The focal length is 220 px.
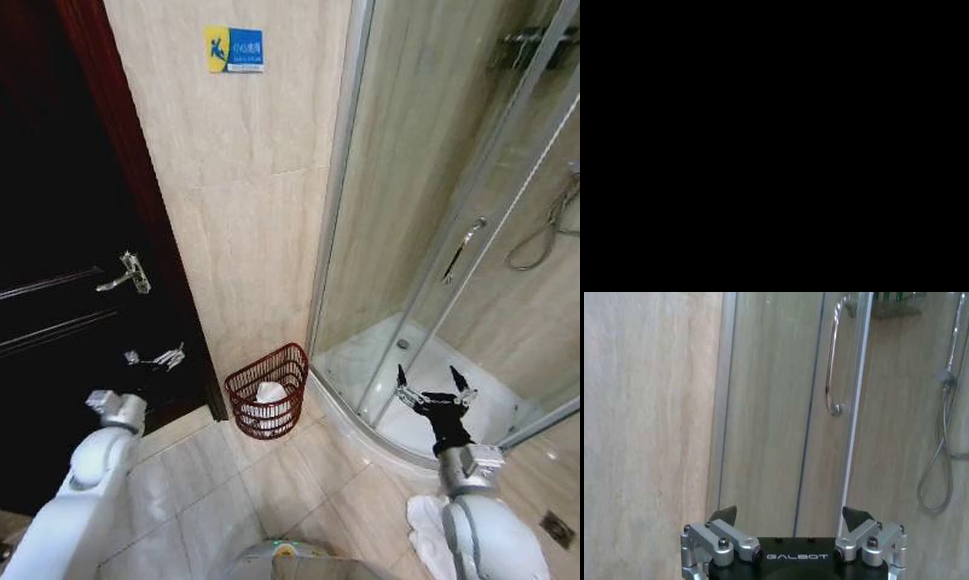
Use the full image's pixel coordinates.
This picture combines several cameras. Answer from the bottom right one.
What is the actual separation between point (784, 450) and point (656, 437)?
0.382 meters

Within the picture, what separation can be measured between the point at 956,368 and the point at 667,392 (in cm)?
103.0

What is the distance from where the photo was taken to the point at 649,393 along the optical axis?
60.1 centimetres

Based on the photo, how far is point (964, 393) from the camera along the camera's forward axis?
819 millimetres

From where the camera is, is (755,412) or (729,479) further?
(729,479)

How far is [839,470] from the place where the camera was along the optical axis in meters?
0.390

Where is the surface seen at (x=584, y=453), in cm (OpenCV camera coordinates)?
(-46.6, 3.3, 53.9)

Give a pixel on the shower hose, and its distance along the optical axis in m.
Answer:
[948,409], 0.854 m

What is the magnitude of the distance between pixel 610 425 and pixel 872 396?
106.5 centimetres

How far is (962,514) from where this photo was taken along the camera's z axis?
79.1 centimetres

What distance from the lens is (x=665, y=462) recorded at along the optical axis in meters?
0.651

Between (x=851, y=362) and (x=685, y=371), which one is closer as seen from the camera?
(x=851, y=362)

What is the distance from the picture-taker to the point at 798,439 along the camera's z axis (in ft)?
1.497

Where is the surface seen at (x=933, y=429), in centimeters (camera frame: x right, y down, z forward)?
(63.6, -2.0, 88.9)

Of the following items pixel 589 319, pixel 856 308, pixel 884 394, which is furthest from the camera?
pixel 884 394

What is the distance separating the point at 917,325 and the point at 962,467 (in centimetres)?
48.8

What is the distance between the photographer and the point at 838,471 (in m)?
0.391

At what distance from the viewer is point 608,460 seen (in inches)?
22.39
